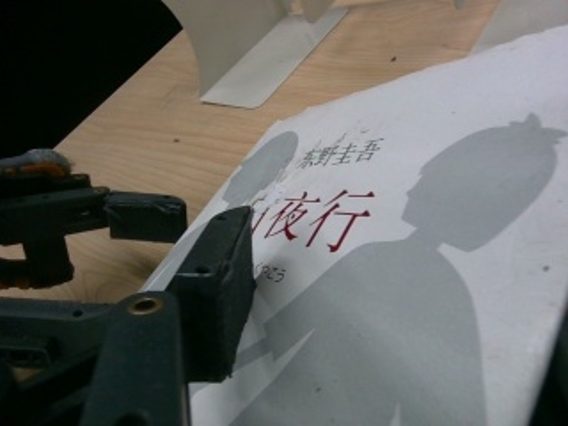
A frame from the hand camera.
What's the z-distance of the spot at pixel 36,84 from the camera? Measure in inches. Digits only.
33.4
How far are the spot at pixel 36,84 and the spot at pixel 426,43 from each other? Measure in inches. Digits only.
34.9
What's the camera's distance to the spot at pixel 249,59? Measure in inches. Digits only.
14.0
Could you check if the spot at pixel 210,323 is closer to the camera than 2 inches? Write 1 for yes and 0 for no.
0
Does the spot at pixel 41,283 fall at a range of less than 3.2 inches from the camera? Write 1 for yes and 0 for no.
0
What's the as-the-crow-flies distance from the spot at pixel 210,323 to the spot at pixel 249,59? Measure in inches. Digits only.
12.7
Am I right that the spot at pixel 132,226 is closer to the camera than the spot at pixel 426,43, or not? Write 1 for yes and 0 for no.
1
